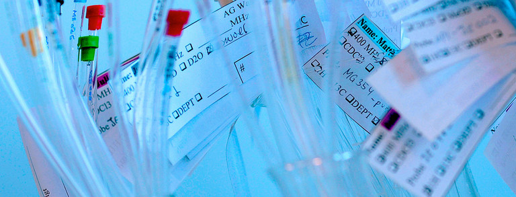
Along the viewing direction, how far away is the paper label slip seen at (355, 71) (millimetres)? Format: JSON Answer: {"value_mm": 262}
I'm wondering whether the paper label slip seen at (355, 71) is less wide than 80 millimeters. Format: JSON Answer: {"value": true}
